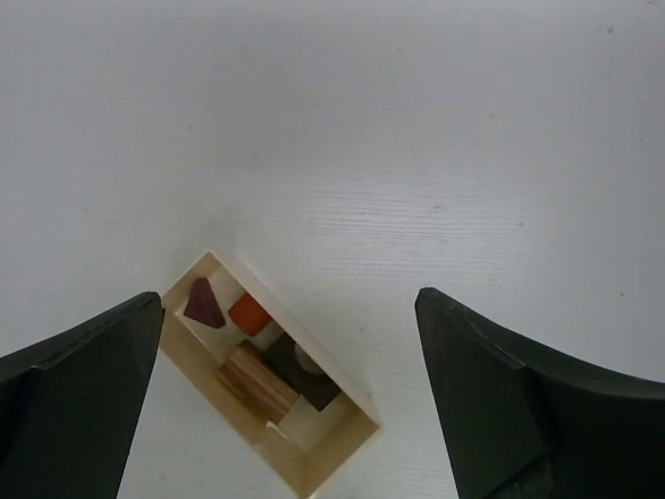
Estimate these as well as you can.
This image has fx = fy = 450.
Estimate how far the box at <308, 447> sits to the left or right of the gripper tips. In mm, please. Just about 8 mm to the right.
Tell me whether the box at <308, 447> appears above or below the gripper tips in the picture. The box at <308, 447> appears below the gripper tips in the picture.
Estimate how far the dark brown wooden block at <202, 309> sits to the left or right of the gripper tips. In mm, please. Just about 72 mm to the left.
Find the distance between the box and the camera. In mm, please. The box sits about 348 mm away.
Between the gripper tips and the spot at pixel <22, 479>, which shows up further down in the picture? In the picture, the spot at pixel <22, 479> appears further down.
